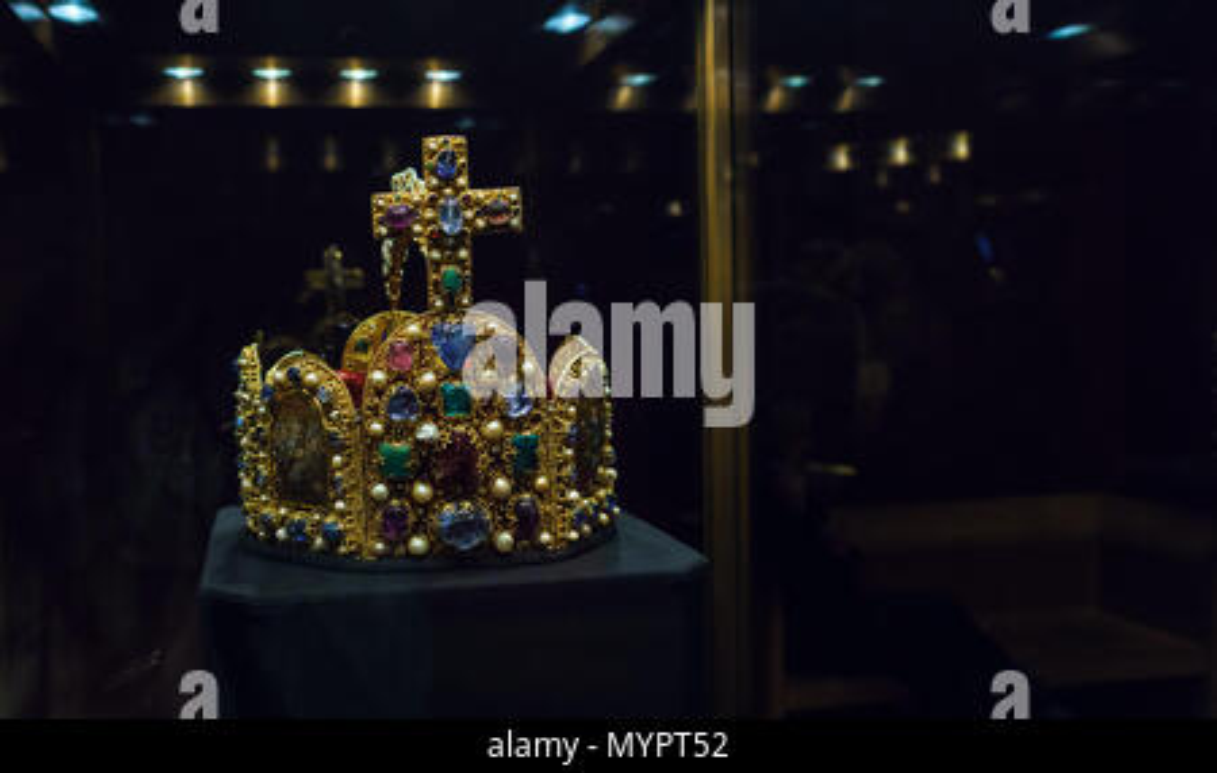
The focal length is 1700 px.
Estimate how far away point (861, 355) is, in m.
1.03
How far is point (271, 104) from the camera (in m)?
1.00
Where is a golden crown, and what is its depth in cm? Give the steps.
Pixel: (431, 412)
Edges: (377, 558), (512, 190)
Span in the image = sqrt((512 - 377)^2 + (558 - 190)^2) = 392 px
Actual span: about 22.4 cm
Depth = focal length * actual span / span in the image = 1700 * 22.4 / 392 = 97.1 cm
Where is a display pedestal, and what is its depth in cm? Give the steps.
Pixel: (455, 633)
Edges: (206, 633), (699, 633)
Span in the image = 699 - 206 = 493 px
Actual span: about 25.9 cm
Depth = focal length * actual span / span in the image = 1700 * 25.9 / 493 = 89.3 cm
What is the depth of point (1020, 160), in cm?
99.7
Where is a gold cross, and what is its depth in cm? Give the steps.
Pixel: (442, 222)
Edges: (396, 306), (463, 139)
Span in the image = sqrt((463 - 396)^2 + (306 - 139)^2) = 180 px
Actual span: about 10.5 cm
Depth = focal length * actual span / span in the image = 1700 * 10.5 / 180 = 99.2 cm
